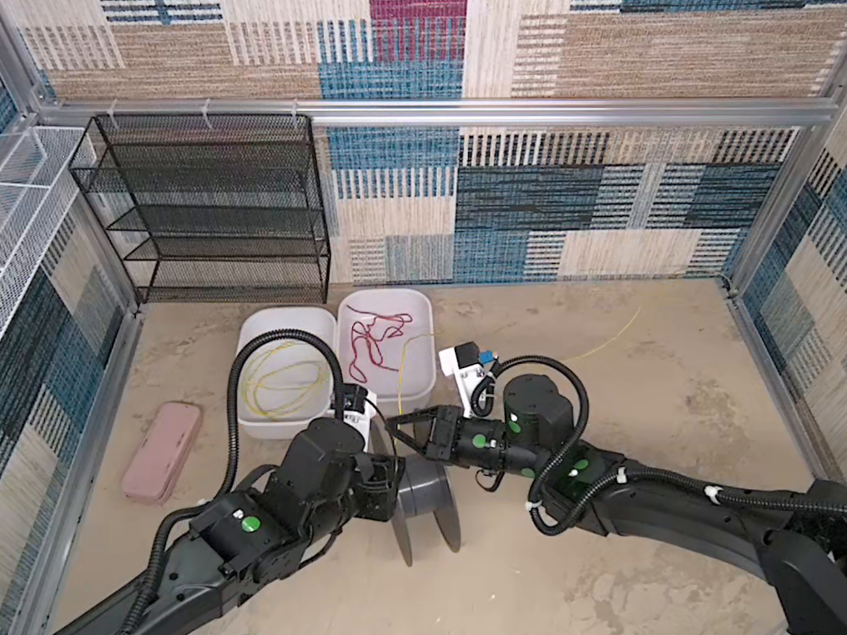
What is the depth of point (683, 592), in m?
0.865
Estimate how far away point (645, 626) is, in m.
0.832
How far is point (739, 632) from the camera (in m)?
0.829
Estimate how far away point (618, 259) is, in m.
1.251
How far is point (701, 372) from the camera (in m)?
1.114
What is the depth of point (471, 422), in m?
0.728
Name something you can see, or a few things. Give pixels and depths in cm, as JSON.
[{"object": "pink eraser block", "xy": [154, 469], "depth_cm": 95.5}]
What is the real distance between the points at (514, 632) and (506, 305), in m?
0.602
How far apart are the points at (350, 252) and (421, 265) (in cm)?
14.3
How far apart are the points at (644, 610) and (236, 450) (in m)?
0.591
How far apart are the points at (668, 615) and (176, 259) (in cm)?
99.8
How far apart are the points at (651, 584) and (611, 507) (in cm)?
33.9
